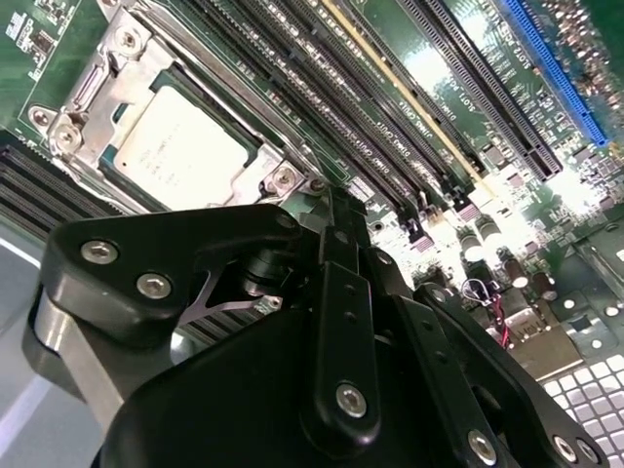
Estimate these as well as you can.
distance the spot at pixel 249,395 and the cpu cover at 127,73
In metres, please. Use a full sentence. In the real scene, the spot at pixel 249,395 and the cpu cover at 127,73 are separated by 0.115 m, point to point.
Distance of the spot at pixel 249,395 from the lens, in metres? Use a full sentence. The distance from the camera to the spot at pixel 249,395 is 0.065 m.
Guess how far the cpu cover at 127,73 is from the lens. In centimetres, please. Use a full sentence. From where the picture was taken, the cpu cover at 127,73 is about 12.9 cm away.
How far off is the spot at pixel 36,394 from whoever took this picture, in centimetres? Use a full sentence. The spot at pixel 36,394 appears at a camera distance of 15.1 cm.
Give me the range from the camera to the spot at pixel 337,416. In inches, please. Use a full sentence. The distance from the camera to the spot at pixel 337,416 is 2.4 in.
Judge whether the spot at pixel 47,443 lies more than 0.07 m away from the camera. Yes.
